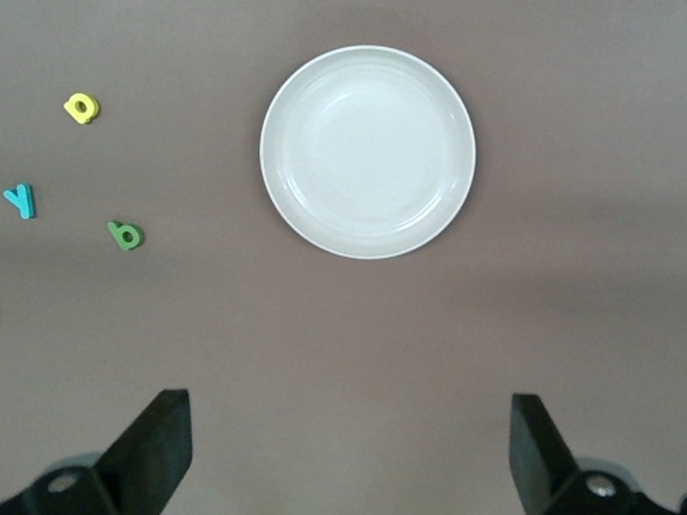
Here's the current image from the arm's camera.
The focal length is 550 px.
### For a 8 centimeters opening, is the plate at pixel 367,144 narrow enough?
no

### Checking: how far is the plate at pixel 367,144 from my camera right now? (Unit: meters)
about 0.521 meters

